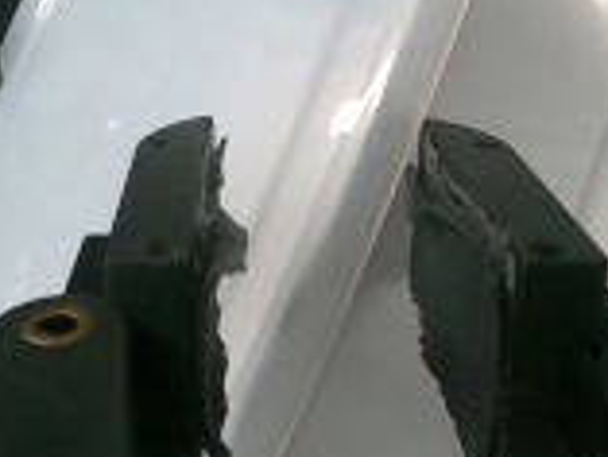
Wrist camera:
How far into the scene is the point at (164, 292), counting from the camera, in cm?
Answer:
Roughly 7.6 cm from the viewpoint.
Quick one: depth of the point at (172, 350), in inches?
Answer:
It's about 3.1 in away.
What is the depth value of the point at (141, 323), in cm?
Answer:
The depth is 7.7 cm.
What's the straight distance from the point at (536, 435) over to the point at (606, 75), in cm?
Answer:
My estimate is 27.1 cm.
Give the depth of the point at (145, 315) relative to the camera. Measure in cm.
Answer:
Maybe 7.6 cm.
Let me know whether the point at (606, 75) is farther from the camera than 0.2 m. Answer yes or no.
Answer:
yes
